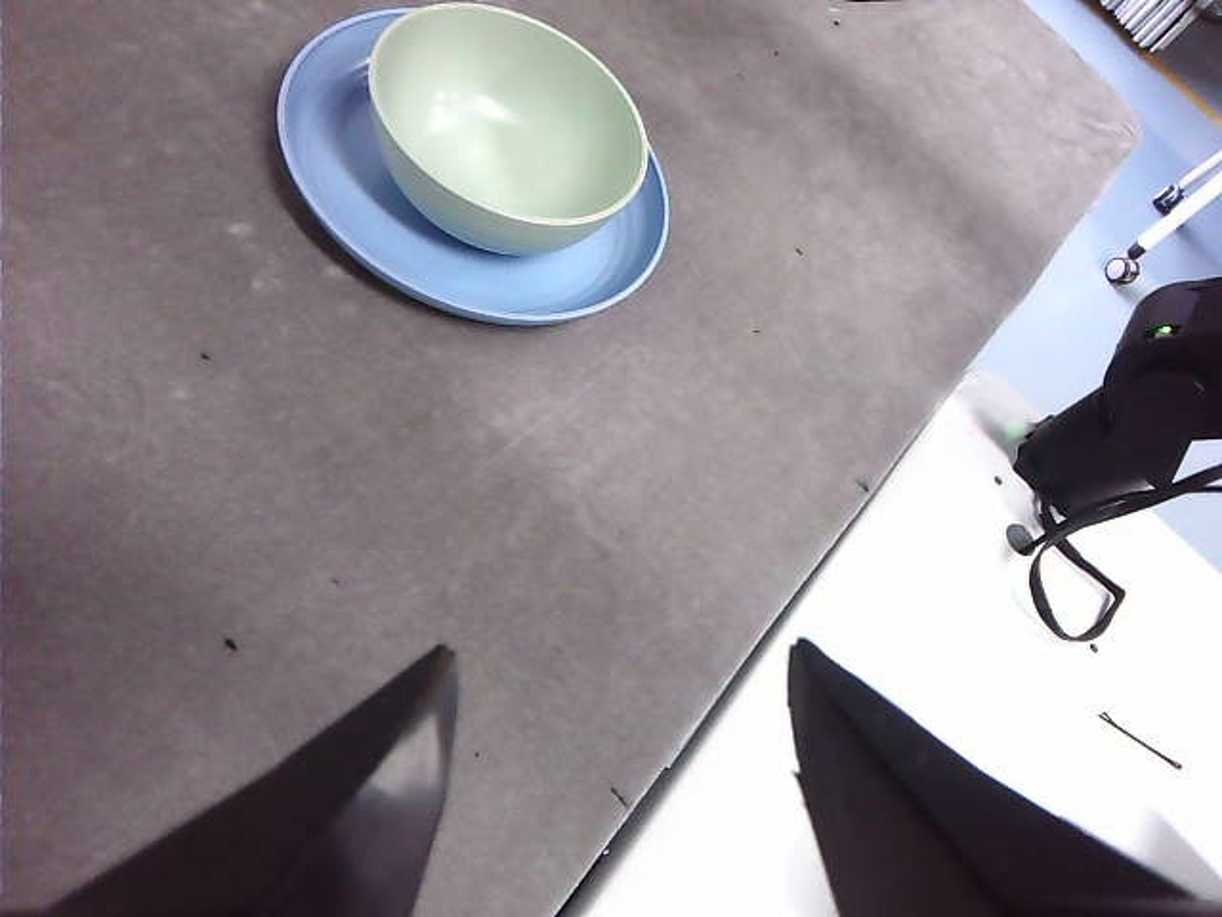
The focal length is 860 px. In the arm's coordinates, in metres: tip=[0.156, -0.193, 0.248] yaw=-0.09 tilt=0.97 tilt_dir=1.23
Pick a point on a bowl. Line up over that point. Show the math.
Bowl: pixel (508, 123)
Where the gripper would land: (408, 878)
Offset right in the picture ≈ 0.000 m
Offset up in the picture ≈ 0.376 m
Picture right, in the arm's axes = (cos(yaw), sin(yaw)) = (cos(-0.09), sin(-0.09)) = (0.996, -0.090)
Picture up, in the arm's axes = (-sin(yaw), cos(yaw)) = (0.090, 0.996)
Move = offset right × picture right + offset up × picture up = 0.000 × (0.996, -0.090) + 0.376 × (0.090, 0.996) = (0.034, 0.374) m
Goal = tip + move = (0.156, -0.193) + (0.034, 0.374) = (0.190, 0.181) m
Distance to move = √(0.034² + 0.374²) = 0.376 m
Lined up before moving (within 0.02 m)? 0.376 ≥ 0.02, so no
